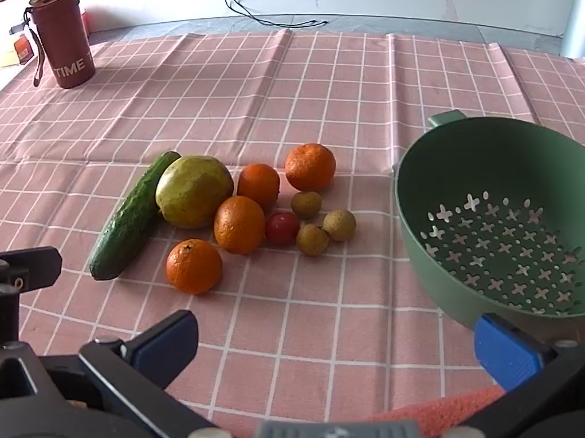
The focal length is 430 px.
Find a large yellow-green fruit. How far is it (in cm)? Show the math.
Position in the image: (193, 188)
Edges: (169, 222), (215, 158)
Apparent size = √((215 - 169)² + (222 - 158)²) = 79 px
Actual size ≈ 6.5 cm
Depth = focal length × actual size / apparent size = 430 × 6.5 / 79 = 35.4 cm
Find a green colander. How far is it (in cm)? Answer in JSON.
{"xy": [517, 224], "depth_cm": 36.5}
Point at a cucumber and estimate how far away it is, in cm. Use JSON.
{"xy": [126, 232], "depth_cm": 32.3}
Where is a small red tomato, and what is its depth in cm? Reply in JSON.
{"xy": [282, 227], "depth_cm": 34.1}
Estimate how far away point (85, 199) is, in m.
0.390
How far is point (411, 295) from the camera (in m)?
0.319
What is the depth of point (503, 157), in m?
0.355
